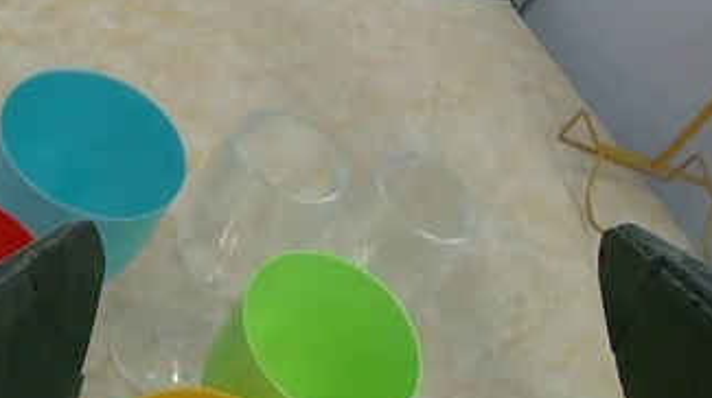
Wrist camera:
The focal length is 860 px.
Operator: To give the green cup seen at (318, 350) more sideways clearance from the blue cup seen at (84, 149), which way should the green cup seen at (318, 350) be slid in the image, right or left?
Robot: right
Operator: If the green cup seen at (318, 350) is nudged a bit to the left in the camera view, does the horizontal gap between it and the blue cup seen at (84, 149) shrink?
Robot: yes
